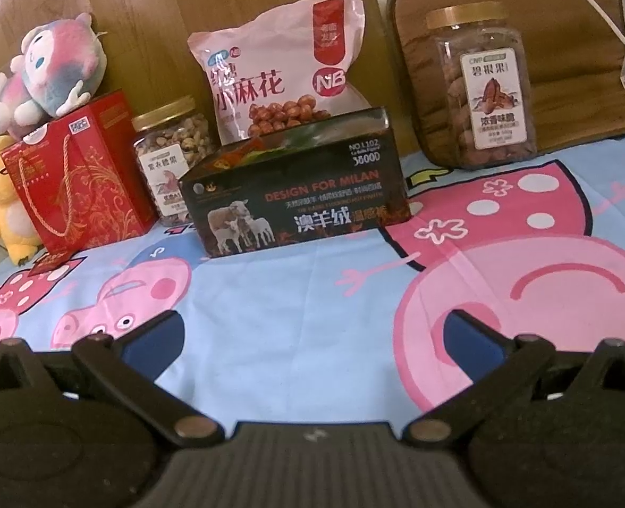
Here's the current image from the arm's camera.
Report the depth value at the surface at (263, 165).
Roughly 32.3 cm
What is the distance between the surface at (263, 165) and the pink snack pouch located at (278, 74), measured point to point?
Roughly 17.8 cm
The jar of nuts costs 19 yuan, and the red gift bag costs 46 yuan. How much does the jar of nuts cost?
The jar of nuts costs 19 yuan.
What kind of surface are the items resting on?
They are resting on a light blue cloth printed with pink cartoon pigs.
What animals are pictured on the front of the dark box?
Sheep
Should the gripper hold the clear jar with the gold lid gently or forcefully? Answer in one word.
Gently
